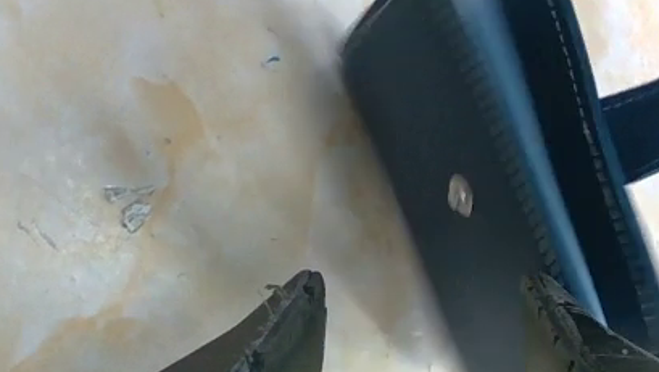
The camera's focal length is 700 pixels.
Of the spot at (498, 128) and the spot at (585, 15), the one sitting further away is the spot at (585, 15).
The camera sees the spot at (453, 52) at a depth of 15.2 centimeters.
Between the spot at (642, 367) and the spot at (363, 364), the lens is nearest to the spot at (642, 367).
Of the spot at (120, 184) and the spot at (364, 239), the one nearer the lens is the spot at (120, 184).
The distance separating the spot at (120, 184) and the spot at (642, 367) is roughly 12.6 centimeters.
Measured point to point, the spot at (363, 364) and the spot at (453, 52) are 9.7 centimeters apart.
